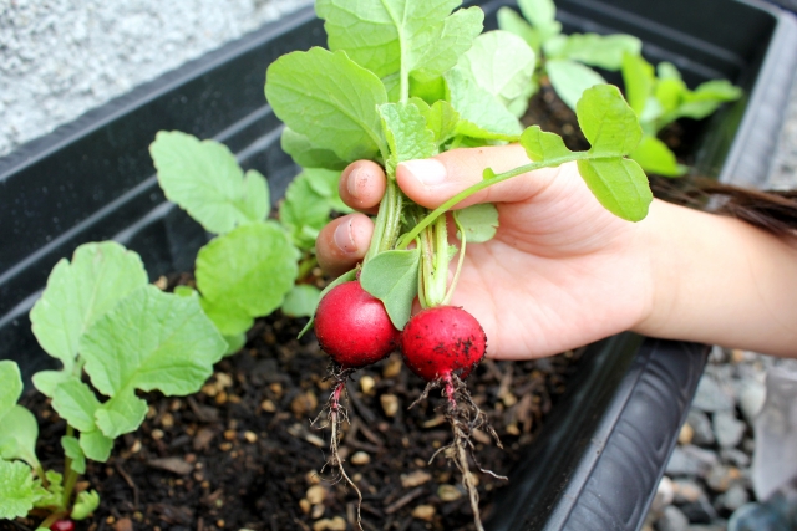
Question: Compare the depth of the radish @ (x=351, y=350) and the radish leaf @ (x=81, y=301). Which is farther?
Answer: The radish leaf.

Question: Calculate the distance from the radish leaf @ (x=81, y=301) to the radish @ (x=351, y=350). (in millimetres)
Answer: 120 mm.

Question: how far apart the point at (x=630, y=304) and the growing radish plant @ (x=247, y=233)
(in millimetres)
Answer: 157 mm.

Question: Let me check the distance from the point at (x=308, y=392) to the point at (x=66, y=406). (in millimetres)
Answer: 109 mm.

Question: Tell me the distance between the camera and the growing radish plant @ (x=247, y=233). (in millimetres)
Answer: 381 mm.

Question: At what distance from the camera does the point at (x=630, y=304) appear (millimetres)?
Answer: 365 mm.

Question: Looking at this photo, is the point at (x=66, y=406) or the point at (x=308, y=392) farther from where the picture was taken?
Answer: The point at (x=308, y=392).

Question: how far away is the point at (x=80, y=156) from the camera in this shot
(in millimetres)
Answer: 372 mm.

